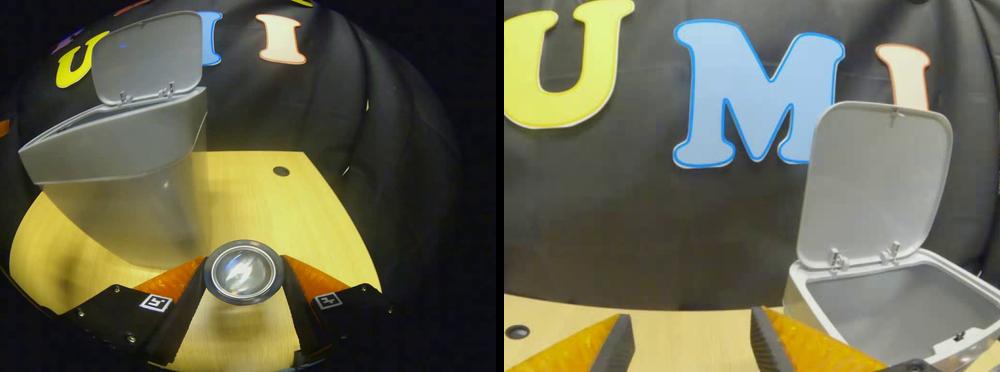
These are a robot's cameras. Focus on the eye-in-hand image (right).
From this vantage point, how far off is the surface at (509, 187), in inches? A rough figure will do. Maybe 21in.
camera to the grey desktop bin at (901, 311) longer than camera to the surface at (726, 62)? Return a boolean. false
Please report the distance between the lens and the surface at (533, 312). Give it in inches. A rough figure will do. Estimated at 21in.
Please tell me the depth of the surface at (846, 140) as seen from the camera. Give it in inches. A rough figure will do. About 13in from the camera.
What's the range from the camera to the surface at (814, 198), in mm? Depth: 336mm.
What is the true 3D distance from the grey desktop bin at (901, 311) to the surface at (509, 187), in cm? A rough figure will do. Straight line: 80cm.
